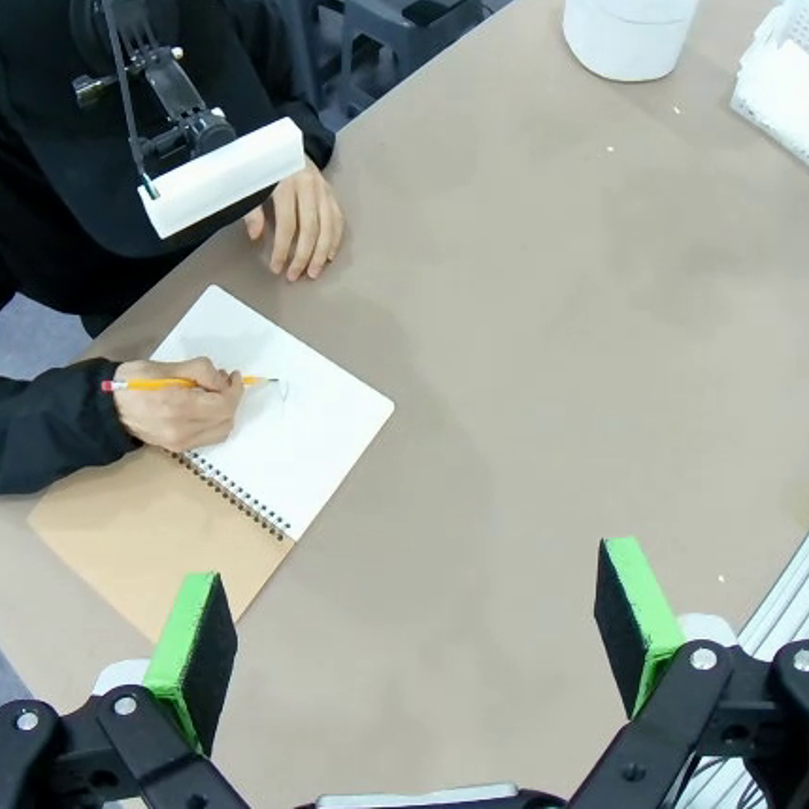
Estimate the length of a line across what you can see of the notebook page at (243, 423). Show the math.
Actual size ~ 13.2 cm
Edges: (211, 467), (302, 344)
Apparent size = sqrt((302 - 211)**2 + (467 - 344)**2) = 153 px
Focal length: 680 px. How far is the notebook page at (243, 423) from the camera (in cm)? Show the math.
Depth = focal length * actual size / apparent size = 680 * 13.2 / 153 = 58.7 cm
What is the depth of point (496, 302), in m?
0.595
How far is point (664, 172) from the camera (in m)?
0.629
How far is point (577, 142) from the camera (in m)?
0.649
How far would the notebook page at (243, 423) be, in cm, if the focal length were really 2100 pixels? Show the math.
Depth = focal length * actual size / apparent size = 2100 * 13.2 / 153 = 181.2 cm
